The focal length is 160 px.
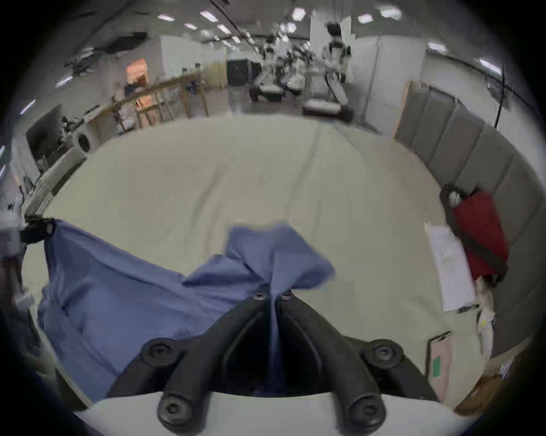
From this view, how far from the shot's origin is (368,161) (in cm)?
43.2

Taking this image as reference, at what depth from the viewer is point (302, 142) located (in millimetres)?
483

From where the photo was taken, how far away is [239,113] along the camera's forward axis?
2.36 meters

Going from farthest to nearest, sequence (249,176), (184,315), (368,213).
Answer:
1. (249,176)
2. (368,213)
3. (184,315)

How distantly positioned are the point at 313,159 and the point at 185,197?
32.9 centimetres

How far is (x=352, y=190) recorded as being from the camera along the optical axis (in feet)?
1.09

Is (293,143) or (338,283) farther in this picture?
(293,143)

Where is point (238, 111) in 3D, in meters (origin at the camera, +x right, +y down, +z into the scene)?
(-0.630, -1.951, 2.474)

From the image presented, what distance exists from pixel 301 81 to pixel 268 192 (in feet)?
15.25

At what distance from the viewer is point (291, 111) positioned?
2.43 metres

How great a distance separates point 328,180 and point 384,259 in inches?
8.13

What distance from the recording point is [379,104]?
1.78m

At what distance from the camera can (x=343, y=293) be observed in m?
0.19

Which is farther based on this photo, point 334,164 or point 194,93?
point 194,93

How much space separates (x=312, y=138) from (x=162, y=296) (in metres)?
0.58

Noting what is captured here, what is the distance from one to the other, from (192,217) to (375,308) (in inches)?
12.94

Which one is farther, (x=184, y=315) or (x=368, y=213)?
(x=368, y=213)

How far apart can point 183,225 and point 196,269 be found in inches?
3.54

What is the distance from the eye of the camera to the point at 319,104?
1.68m

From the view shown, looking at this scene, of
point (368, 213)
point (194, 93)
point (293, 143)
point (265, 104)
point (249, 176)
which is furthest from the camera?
point (194, 93)

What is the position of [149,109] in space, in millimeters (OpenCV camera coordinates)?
(-2077, -1829, 1760)

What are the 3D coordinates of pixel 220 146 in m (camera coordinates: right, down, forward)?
(-0.162, -0.223, 0.449)

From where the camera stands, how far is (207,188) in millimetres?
315
